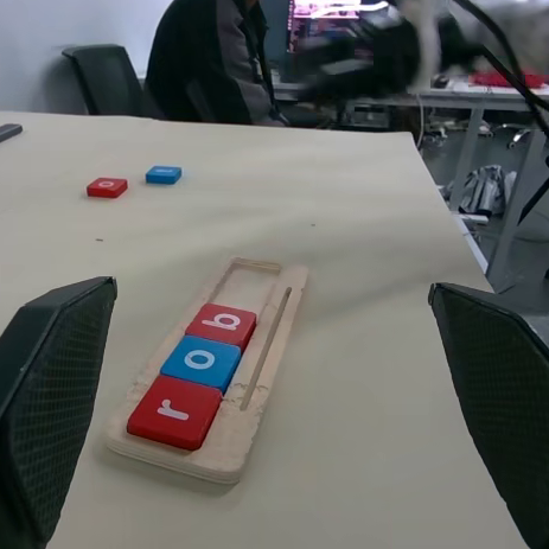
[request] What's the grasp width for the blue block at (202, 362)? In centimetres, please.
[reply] 3.4
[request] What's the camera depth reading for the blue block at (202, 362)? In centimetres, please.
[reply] 24.4
